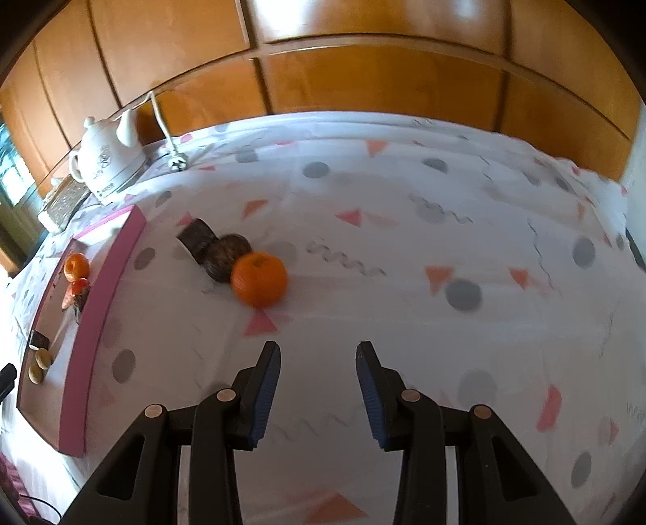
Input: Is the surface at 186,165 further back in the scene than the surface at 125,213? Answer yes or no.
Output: yes
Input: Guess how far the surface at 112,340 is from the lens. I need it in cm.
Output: approx. 16.9 cm
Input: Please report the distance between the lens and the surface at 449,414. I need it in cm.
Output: approx. 6.6 cm
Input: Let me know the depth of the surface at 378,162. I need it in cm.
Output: approx. 25.1 cm
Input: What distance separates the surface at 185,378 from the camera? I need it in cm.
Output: approx. 14.8 cm
